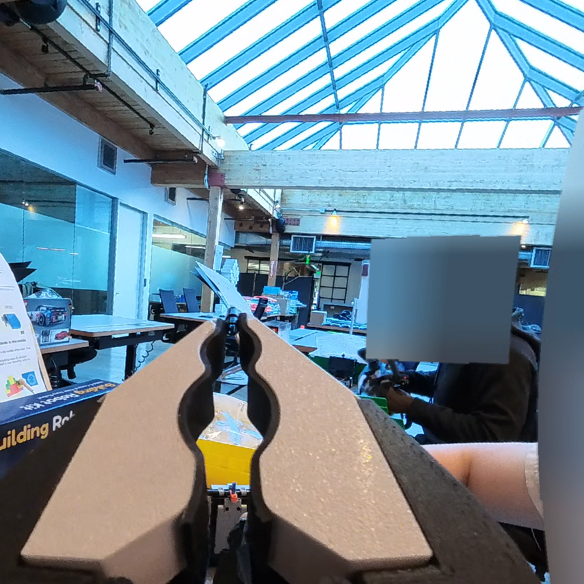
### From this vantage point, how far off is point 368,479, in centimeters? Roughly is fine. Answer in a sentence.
The range from the camera to point 368,479 is 7 centimeters.

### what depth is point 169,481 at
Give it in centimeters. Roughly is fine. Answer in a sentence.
Point 169,481 appears at a camera distance of 7 centimeters.

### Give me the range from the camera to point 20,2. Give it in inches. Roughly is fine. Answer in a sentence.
The distance between the lens and point 20,2 is 121 inches.

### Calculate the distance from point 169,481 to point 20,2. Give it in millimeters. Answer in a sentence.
distance from point 169,481 to point 20,2 is roughly 4078 millimeters

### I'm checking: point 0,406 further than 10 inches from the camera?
Yes

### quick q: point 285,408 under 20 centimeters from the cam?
Yes

